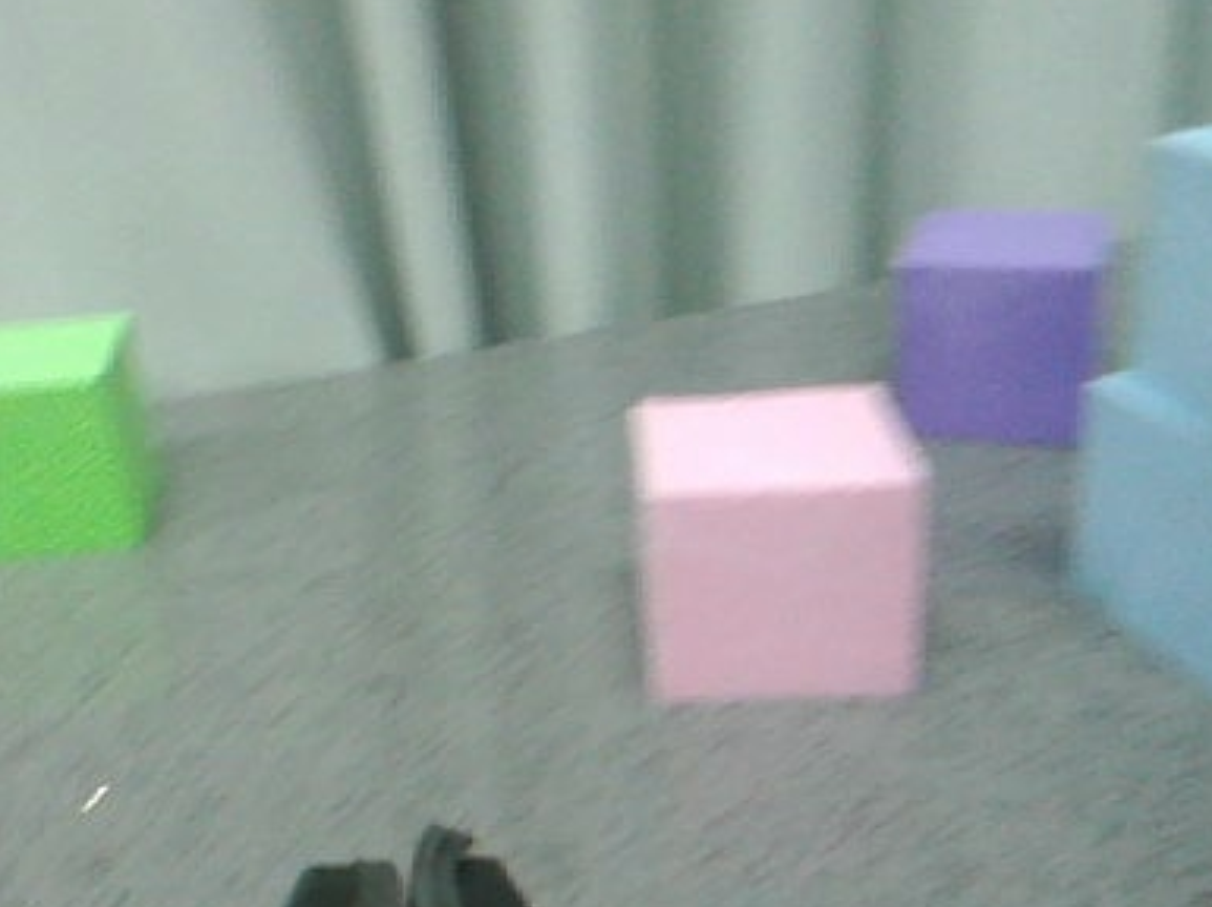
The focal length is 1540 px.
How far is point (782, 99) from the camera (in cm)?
62.5
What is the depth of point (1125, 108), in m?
0.652
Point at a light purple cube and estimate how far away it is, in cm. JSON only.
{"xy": [996, 288], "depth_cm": 48.1}
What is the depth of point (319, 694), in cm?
41.0
